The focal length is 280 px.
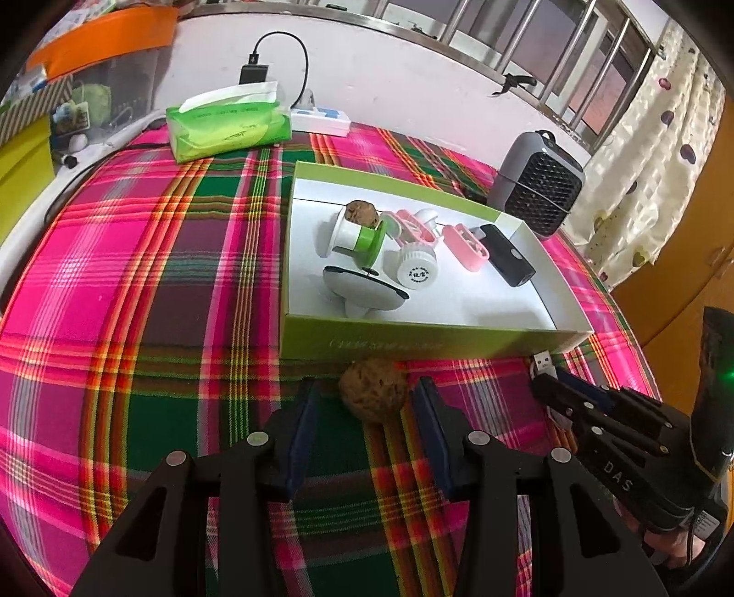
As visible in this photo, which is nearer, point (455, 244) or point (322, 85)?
point (455, 244)

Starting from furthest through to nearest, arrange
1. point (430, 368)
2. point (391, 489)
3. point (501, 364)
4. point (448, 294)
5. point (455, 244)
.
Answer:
point (455, 244), point (448, 294), point (501, 364), point (430, 368), point (391, 489)

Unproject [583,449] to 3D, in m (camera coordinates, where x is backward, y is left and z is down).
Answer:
(-0.101, -0.112, 0.071)

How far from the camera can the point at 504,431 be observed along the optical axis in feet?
0.472

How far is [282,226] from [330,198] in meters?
0.052

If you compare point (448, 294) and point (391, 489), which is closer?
point (391, 489)

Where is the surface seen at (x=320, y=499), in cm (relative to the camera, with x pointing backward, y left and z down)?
(-9.8, 1.9, 7.8)

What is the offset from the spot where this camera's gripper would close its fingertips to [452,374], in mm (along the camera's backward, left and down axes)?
(-27, -50, 2)

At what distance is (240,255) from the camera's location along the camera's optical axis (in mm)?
164

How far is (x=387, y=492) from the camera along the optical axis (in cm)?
10.8

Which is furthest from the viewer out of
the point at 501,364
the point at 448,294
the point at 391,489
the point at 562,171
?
the point at 562,171

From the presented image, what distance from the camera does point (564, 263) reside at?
0.333 m

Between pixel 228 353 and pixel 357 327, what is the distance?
0.216ft

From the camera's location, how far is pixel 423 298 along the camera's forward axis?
188 millimetres

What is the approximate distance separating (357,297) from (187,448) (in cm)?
10.7

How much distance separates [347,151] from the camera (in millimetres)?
318

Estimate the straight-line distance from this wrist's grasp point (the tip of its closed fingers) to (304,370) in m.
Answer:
0.031

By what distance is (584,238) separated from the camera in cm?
62.8

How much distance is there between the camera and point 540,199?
0.281 m

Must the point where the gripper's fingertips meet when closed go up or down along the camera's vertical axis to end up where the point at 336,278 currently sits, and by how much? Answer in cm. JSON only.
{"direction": "up", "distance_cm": 5.1}

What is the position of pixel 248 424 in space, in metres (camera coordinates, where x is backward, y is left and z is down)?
(-0.109, 0.051, 0.049)

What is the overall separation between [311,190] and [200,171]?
0.388ft

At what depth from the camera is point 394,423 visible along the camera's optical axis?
13.0cm

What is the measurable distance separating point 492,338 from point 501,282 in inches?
4.36

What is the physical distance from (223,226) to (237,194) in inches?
1.76

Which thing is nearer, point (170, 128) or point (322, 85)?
point (170, 128)

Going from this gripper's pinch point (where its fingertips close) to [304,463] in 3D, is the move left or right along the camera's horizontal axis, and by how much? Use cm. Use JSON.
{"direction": "left", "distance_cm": 1.9}
